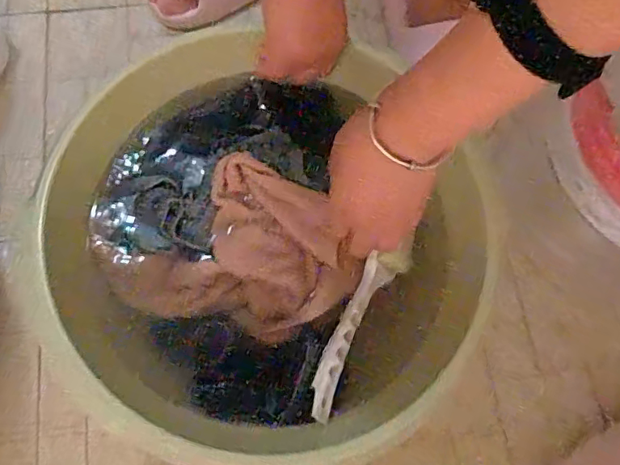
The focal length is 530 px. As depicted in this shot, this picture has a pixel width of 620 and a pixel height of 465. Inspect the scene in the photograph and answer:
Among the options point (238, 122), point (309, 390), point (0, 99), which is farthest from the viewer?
point (0, 99)

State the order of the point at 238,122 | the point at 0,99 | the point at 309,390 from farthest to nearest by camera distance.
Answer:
1. the point at 0,99
2. the point at 238,122
3. the point at 309,390

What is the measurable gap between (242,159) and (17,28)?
14.83 inches

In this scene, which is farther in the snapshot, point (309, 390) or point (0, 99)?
point (0, 99)

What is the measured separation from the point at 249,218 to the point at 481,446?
1.044 feet

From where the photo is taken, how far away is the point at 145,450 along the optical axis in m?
0.513

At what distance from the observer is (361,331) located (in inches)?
18.48

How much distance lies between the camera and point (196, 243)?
1.577ft

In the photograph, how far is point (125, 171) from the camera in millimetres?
484

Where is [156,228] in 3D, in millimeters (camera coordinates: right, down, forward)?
(-141, -4, 479)

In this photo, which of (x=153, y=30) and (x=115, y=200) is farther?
(x=153, y=30)

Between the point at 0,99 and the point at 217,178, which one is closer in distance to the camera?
the point at 217,178

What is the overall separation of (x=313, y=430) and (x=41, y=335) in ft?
0.953

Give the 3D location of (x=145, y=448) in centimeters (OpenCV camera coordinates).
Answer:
(-16.0, 21.0, 51.4)

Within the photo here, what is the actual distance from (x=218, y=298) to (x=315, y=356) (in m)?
0.100

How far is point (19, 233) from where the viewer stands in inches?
21.91

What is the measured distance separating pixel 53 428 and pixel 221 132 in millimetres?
328

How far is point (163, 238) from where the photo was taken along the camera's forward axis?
479 millimetres

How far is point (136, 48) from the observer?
63.4 centimetres

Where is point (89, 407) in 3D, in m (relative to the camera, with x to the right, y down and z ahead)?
(-0.219, 0.174, 0.517)

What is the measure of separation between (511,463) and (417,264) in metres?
0.213

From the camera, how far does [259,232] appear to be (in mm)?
482

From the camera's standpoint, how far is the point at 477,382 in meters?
0.568
